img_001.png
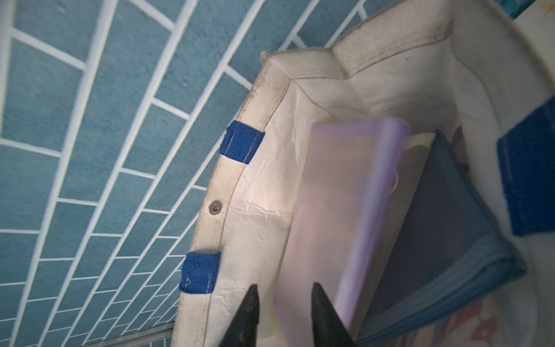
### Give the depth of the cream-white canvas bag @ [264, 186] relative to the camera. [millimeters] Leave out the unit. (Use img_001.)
242

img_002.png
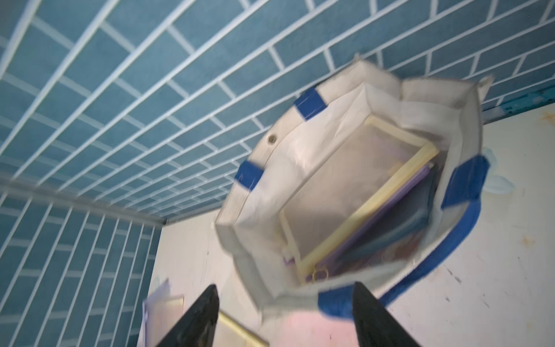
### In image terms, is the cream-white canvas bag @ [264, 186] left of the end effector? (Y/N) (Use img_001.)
Y

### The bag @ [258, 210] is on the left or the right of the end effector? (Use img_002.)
left

